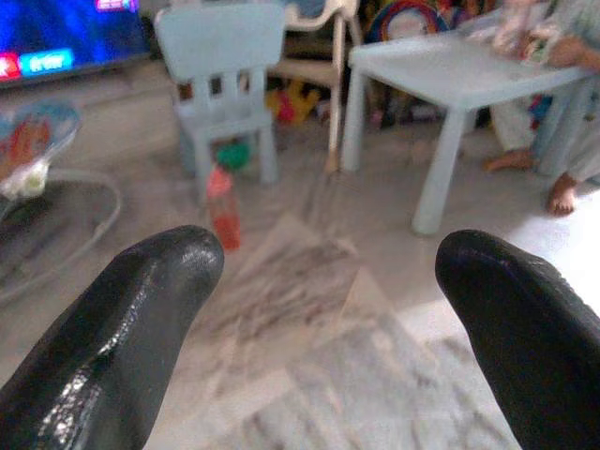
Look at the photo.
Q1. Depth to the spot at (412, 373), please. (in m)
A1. 0.885 m

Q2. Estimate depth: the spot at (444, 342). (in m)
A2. 0.945 m

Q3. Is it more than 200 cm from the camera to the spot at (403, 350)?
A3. Nope

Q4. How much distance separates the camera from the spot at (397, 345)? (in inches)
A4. 36.9 in

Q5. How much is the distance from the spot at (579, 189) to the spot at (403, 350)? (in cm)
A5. 104.4 cm

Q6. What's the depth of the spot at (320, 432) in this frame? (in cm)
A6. 79.4 cm

